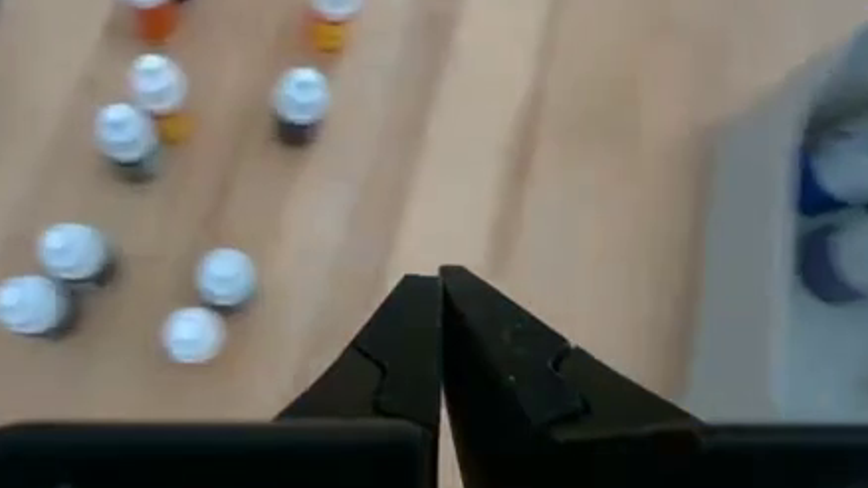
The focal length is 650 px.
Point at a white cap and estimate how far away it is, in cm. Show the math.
Position in the image: (195, 332)
Endpoints: (161, 335), (224, 335)
Span in the image = 224 - 161 = 63 px
True span ≈ 1.9 cm
Distance = focal length × true span / span in the image = 650 × 1.9 / 63 = 19.6 cm
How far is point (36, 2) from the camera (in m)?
0.259
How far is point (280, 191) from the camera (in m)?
0.256
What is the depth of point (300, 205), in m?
0.256
